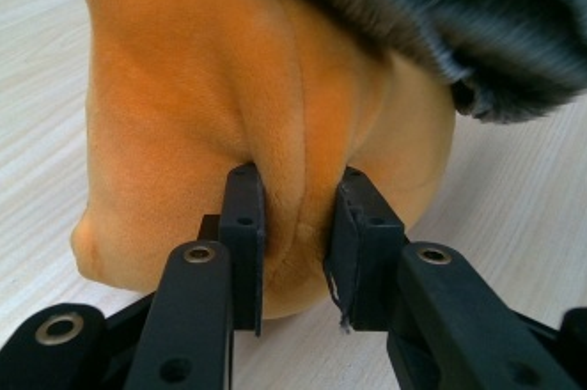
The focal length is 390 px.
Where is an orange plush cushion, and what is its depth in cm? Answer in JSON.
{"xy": [238, 80], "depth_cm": 8.7}
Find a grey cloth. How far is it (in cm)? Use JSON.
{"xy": [520, 31], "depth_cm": 8.8}
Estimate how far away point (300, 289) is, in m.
0.10
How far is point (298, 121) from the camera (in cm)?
8.7
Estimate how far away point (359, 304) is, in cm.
7.7
